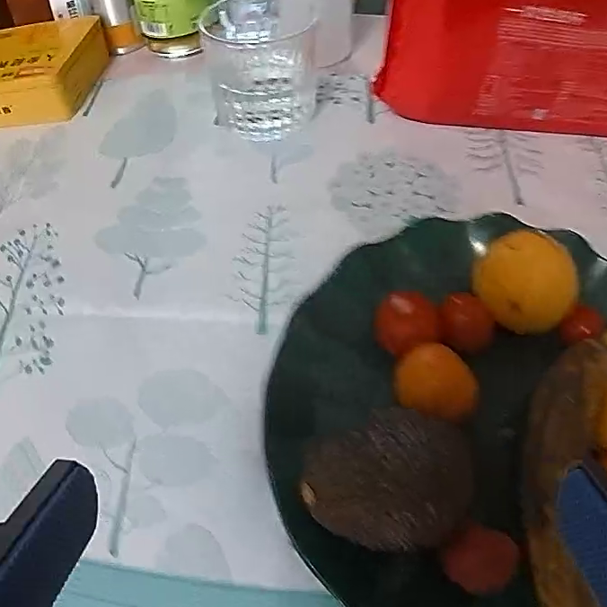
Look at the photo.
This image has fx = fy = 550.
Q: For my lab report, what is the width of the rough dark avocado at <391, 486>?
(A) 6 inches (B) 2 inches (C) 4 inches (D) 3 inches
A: D
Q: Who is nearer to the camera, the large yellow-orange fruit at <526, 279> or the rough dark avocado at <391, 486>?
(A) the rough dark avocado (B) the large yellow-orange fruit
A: A
